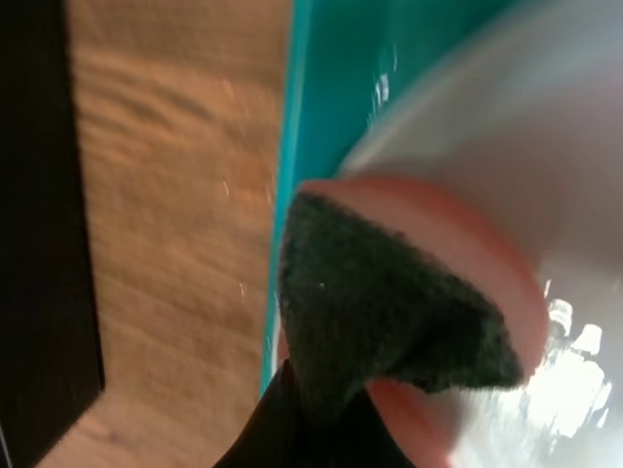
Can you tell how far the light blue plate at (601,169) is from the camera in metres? 0.080
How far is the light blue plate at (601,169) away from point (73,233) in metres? 0.151
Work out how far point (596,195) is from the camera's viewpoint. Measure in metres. 0.082
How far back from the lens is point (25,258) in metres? 0.128
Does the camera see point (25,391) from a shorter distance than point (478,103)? no
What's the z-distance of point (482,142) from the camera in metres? 0.087
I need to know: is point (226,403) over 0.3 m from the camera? no
